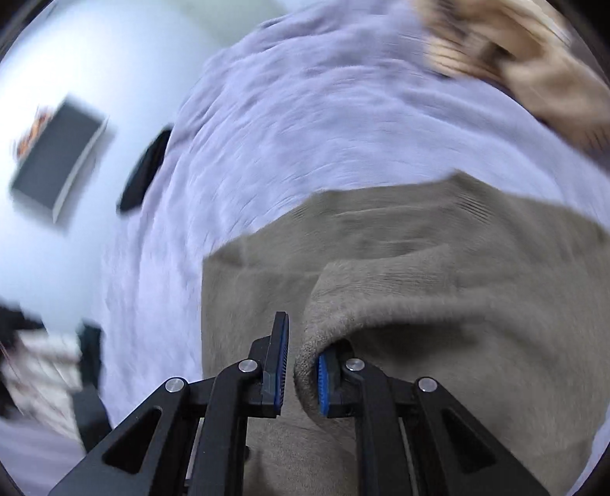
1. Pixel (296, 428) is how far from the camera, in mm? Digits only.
162
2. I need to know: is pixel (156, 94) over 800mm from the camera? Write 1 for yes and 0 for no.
1
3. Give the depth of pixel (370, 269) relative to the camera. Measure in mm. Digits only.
139
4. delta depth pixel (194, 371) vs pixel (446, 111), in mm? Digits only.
36
